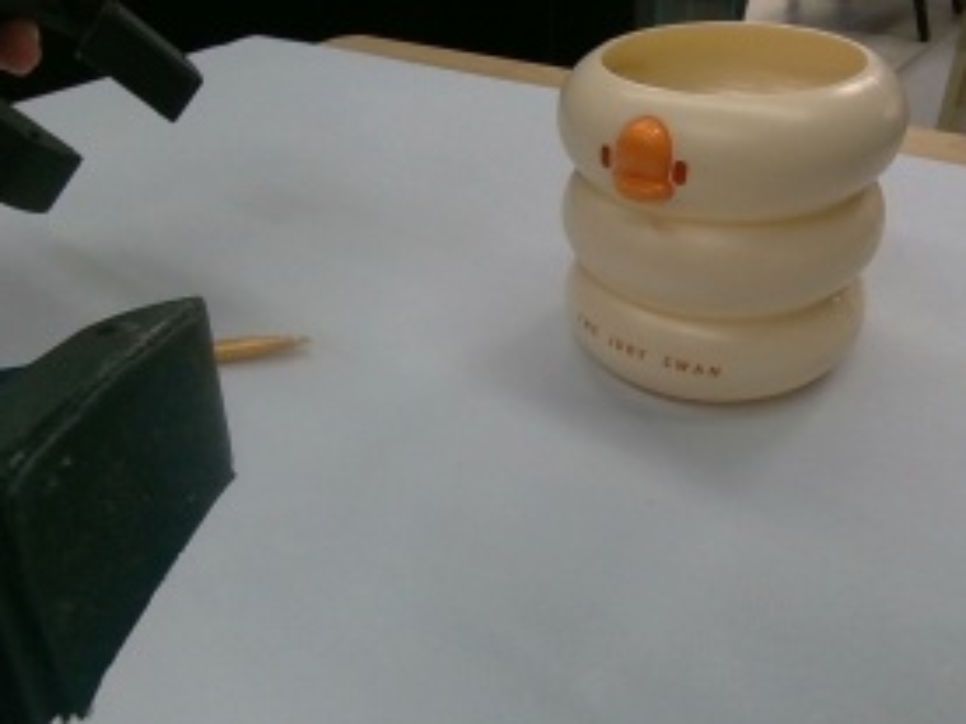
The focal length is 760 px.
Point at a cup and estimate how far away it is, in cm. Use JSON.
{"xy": [729, 208], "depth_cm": 20.3}
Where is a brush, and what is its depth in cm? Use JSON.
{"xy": [96, 365], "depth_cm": 6.9}
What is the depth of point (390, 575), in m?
0.202
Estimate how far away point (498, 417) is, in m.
0.250
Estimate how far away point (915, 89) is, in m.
2.498
